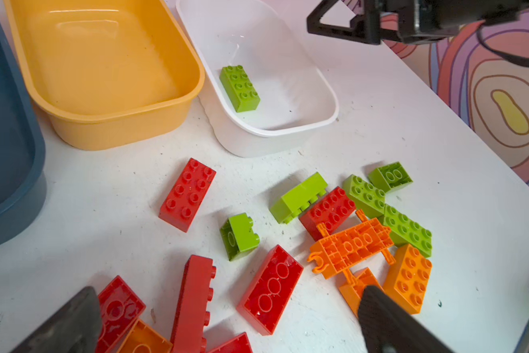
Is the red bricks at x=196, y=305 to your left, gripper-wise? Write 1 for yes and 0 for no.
1
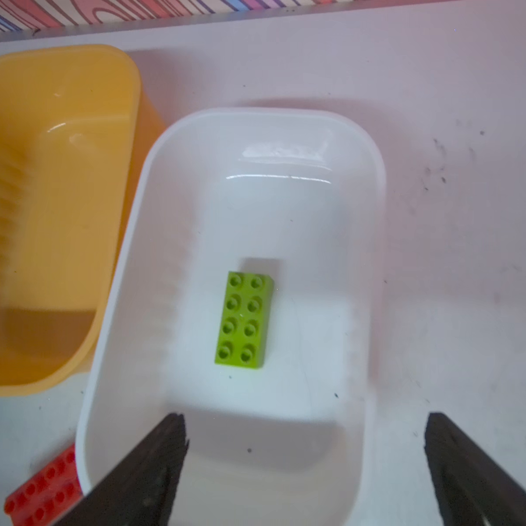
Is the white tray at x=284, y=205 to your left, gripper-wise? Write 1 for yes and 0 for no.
1
